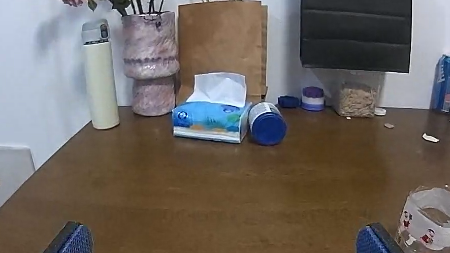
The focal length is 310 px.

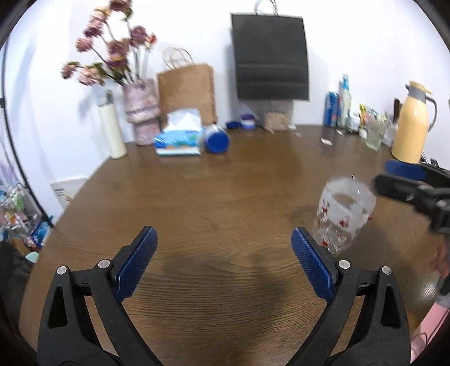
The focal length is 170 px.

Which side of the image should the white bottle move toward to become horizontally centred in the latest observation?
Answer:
left
